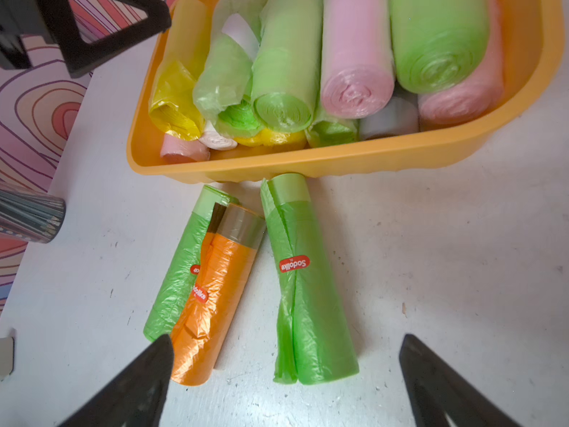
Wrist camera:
Question: How far are the gripper fingertips from the pale green roll near (288, 59)?
Answer: 16.7 cm in a straight line.

Question: side-to-side offset of the red label near (298, 262) from fingertips
Answer: Roughly 0.9 cm right for the red label near (298, 262).

Question: To aim at the shallow orange-yellow plastic storage box near (533, 18), must I shift up or down in what my camera sees?
Answer: Go up to aim at the shallow orange-yellow plastic storage box near (533, 18).

Question: How far is the shallow orange-yellow plastic storage box near (533, 18) laterally from where the fingertips are?
Answer: It's 13.3 cm right.

Question: Give me the depth of the red label near (298, 262).
Answer: The camera is 18.3 cm from the red label near (298, 262).

